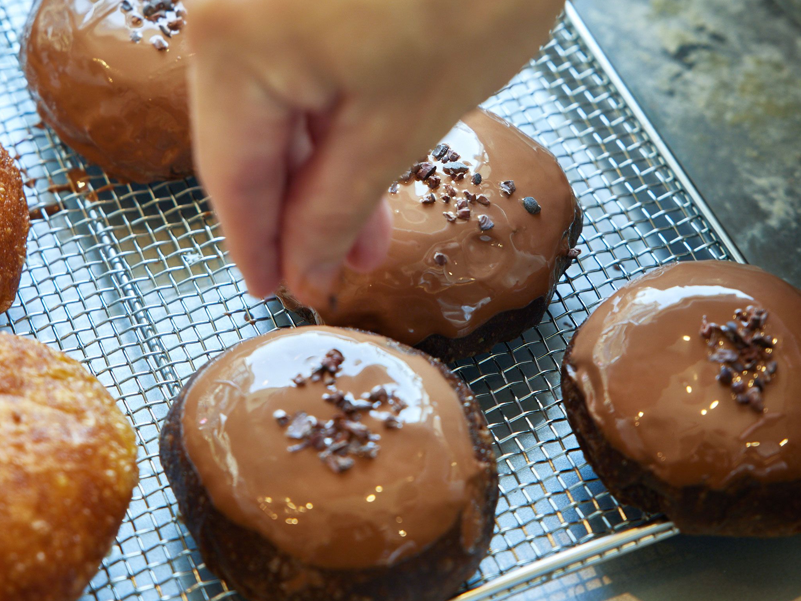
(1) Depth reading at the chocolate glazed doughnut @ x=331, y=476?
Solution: about 0.413 m
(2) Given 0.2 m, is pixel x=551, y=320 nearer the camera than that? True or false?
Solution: false
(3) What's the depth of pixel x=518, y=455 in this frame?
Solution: about 0.462 m
